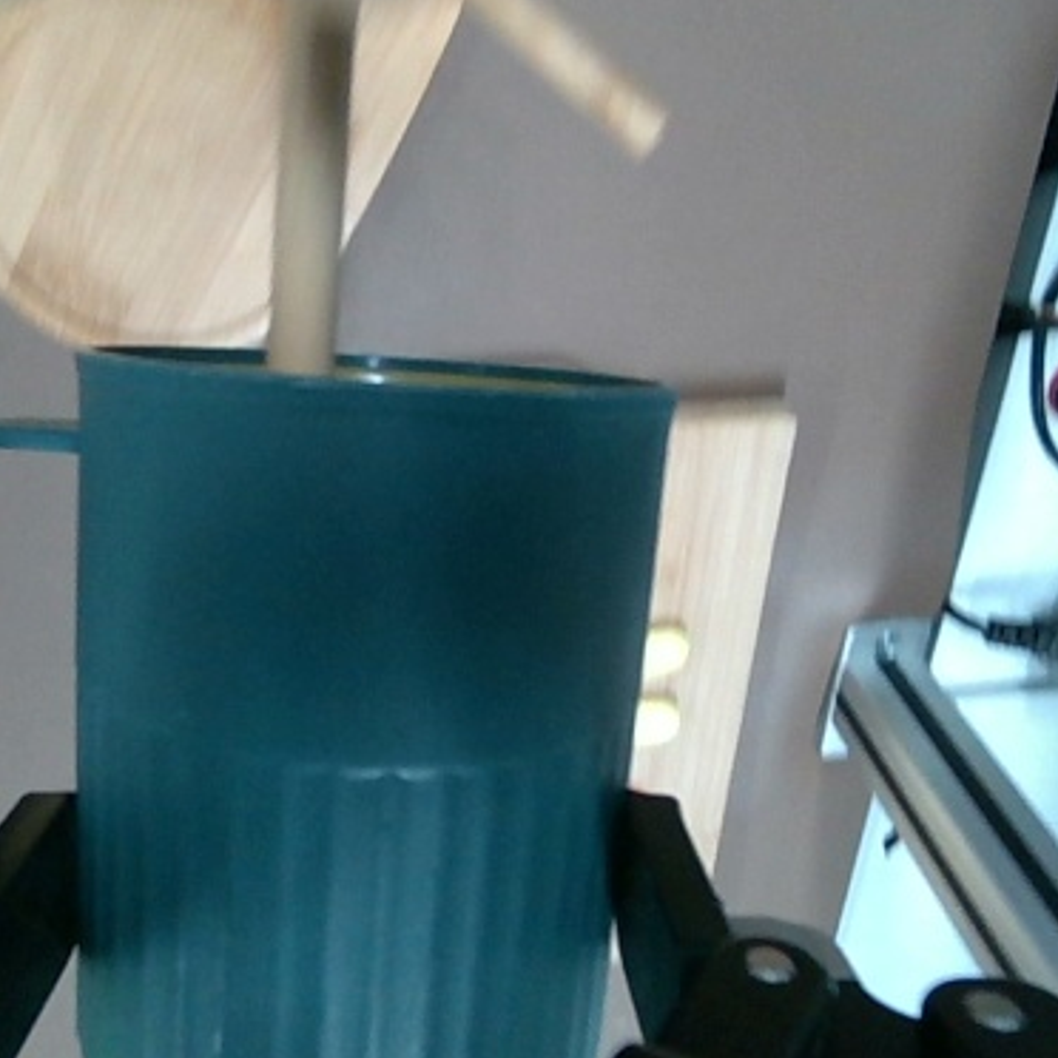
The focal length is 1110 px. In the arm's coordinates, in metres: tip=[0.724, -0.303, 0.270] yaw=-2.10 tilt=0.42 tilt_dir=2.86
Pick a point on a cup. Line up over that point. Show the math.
Cup: pixel (365, 581)
Spot straight below the gripper: (301, 273)
Error right in the picture ≈ 0.004 m
Error up in the picture ≈ 0.071 m (as if seen from straight overhead; perspective puts the point's pixel below the landing spot)
Picture right, in the arm's axes = (cos(yaw), sin(yaw)) = (cos(-2.10), sin(-2.10)) = (-0.505, -0.863)
Picture up, in the arm's axes = (-sin(yaw), cos(yaw)) = (0.863, -0.505)
Move = error right * picture right + error up * picture up = 0.004 * (-0.505, -0.863) + 0.071 * (0.863, -0.505) = (0.059, -0.039) m
Goal = tip + move = (0.724, -0.303) + (0.059, -0.039) = (0.783, -0.342) m
Length of the move = sqrt(0.059^2 + (-0.039)^2) = 0.071 m
Already lined up (within 0.02 m)? 0.071 >= 0.02, so no
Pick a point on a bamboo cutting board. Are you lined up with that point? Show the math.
Bamboo cutting board: pixel (112, 106)
Spot straight below the gripper: (301, 273)
Error right in the picture ≈ -0.058 m
Error up in the picture ≈ 0.065 m
Picture right, in the arm's axes = (cos(yaw), sin(yaw)) = (cos(-2.10), sin(-2.10)) = (-0.505, -0.863)
Picture up, in the arm's axes = (-sin(yaw), cos(yaw)) = (0.863, -0.505)
Move = error right * picture right + error up * picture up = -0.058 * (-0.505, -0.863) + 0.065 * (0.863, -0.505) = (0.085, 0.017) m
Goal = tip + move = (0.724, -0.303) + (0.085, 0.017) = (0.809, -0.286) m
Length of the move = sqrt(0.085^2 + 0.017^2) = 0.087 m
Lined up (within 0.02 m)? 0.087 >= 0.02, so no
